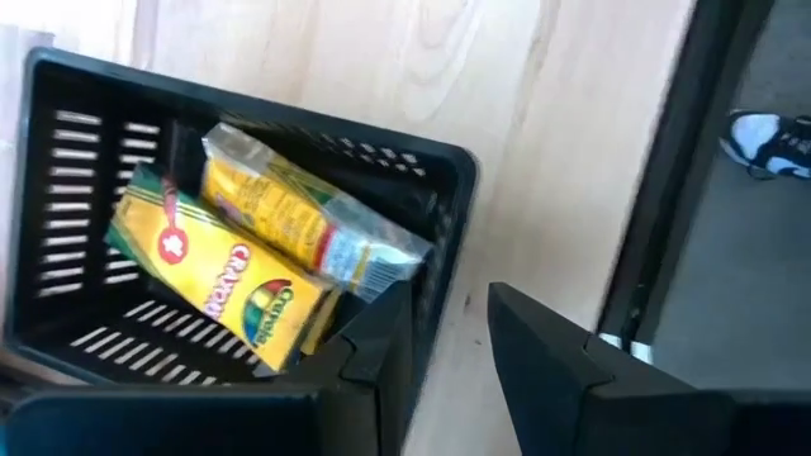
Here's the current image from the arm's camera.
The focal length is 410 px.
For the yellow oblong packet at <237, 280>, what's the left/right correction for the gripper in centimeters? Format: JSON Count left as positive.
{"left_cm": 7}
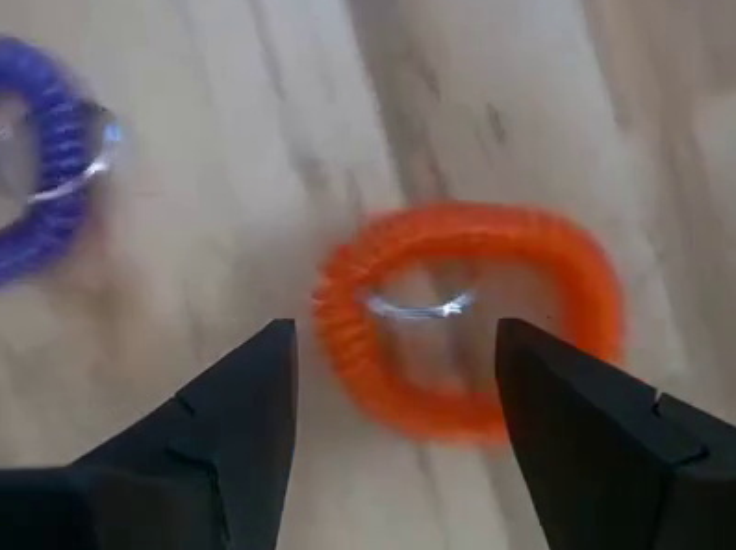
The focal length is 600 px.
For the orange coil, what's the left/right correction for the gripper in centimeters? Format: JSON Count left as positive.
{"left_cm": -1}
